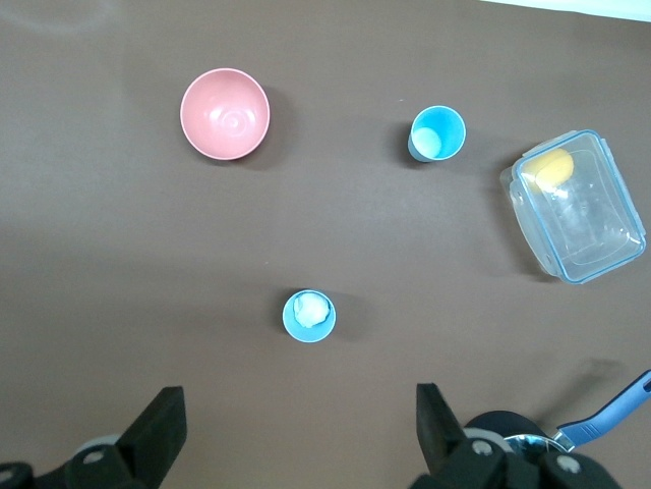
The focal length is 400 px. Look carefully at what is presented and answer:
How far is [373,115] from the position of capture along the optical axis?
623 mm

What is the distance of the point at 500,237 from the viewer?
632 mm

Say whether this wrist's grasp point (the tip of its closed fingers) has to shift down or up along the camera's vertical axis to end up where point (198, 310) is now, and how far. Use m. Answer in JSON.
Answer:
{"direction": "down", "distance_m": 0.046}

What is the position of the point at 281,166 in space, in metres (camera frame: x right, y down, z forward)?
(-0.074, -0.127, 0.630)

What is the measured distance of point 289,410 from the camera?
656 mm

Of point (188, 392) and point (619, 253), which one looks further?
point (188, 392)

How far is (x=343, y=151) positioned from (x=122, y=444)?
0.561 metres

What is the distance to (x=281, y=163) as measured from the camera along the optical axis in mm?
629

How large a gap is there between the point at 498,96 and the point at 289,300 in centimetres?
46.0

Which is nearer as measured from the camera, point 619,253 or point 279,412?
point 619,253

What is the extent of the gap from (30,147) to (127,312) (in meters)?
0.310

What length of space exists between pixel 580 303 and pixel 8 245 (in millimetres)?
942

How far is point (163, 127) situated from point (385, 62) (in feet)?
1.206

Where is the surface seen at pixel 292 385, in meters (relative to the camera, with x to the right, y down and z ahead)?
(-0.059, 0.232, 0.654)

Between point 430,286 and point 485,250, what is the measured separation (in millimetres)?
106

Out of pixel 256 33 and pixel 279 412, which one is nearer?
pixel 256 33

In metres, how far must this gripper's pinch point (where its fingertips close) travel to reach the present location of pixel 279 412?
0.543

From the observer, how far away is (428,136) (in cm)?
61.8

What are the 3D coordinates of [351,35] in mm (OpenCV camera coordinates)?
(37, -331, 615)

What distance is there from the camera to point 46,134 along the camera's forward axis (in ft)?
2.068

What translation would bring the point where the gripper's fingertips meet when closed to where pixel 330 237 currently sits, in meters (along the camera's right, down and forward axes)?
(0.014, -0.073, 0.473)

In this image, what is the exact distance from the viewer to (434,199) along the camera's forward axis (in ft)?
2.067

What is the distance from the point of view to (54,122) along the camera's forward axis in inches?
24.76

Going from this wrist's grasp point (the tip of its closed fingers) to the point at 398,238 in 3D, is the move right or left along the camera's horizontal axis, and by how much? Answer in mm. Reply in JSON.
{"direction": "right", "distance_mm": 124}

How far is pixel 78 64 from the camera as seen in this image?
62.3cm
